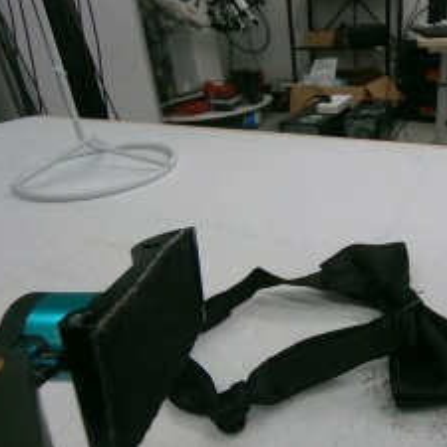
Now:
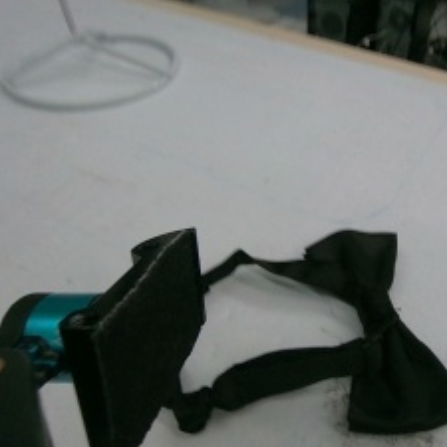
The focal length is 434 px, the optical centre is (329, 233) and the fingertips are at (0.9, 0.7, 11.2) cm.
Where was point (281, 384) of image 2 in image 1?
[316, 372]
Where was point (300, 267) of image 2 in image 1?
[319, 277]
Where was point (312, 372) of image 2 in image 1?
[347, 354]
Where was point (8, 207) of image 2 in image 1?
[22, 276]
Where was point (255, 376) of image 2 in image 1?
[288, 365]
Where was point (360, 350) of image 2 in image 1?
[393, 323]
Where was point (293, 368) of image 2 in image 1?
[326, 351]
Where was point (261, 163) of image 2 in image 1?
[264, 216]
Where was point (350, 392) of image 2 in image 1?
[390, 377]
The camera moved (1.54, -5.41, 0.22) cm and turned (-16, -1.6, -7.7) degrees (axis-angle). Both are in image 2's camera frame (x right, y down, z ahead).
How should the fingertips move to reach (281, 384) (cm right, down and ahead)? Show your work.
In image 1: (316, 372)
Lens distortion: small
With the camera's turn undone = (316, 372) rotated by (16, 1.6, 7.7) degrees = (319, 245)
Parallax in y = 245 - 384 = -139 px
Pixels from centre = 245 - 233 = 12 px
Depth = (focal length * move down - pixels from centre * move ahead) / parallax = (434 * (-5.41) - 12 * 0.22) / (-139) = (-2347.94 - 2.64) / (-139) = -2350.58 / (-139) = 16.9 cm
Right of the camera = (x - centre x) * depth / focal length = (281 - 329) * 16.9 / 434 = -1.9 cm
Down from the camera = (y - centre y) * depth / focal length = (384 - 233) * 16.9 / 434 = 5.9 cm
From the fingertips = (right, down, depth) - fingertips = (-1.9, 5.9, 16.9) - (0.9, 0.7, 11.2) = (-2.8, 5.2, 5.7) cm
Between the fingers? no
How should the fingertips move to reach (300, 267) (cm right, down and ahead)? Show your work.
In image 1: (319, 277)
Lens distortion: small
With the camera's turn undone = (319, 277) rotated by (16, 1.6, 7.7) degrees = (333, 154)
Parallax in y = 154 - 267 = -113 px
Pixels from centre = 154 - 233 = -79 px
Depth = (focal length * move down - pixels from centre * move ahead) / parallax = (434 * (-5.41) - (-79) * 0.22) / (-113) = (-2347.94 - (-17.38)) / (-113) = -2330.56 / (-113) = 20.6 cm
Right of the camera = (x - centre x) * depth / focal length = (300 - 329) * 20.6 / 434 = -1.4 cm
Down from the camera = (y - centre y) * depth / focal length = (267 - 233) * 20.6 / 434 = 1.6 cm
From the fingertips = (right, down, depth) - fingertips = (-1.4, 1.6, 20.6) - (0.9, 0.7, 11.2) = (-2.3, 0.9, 9.4) cm
Between the fingers? no
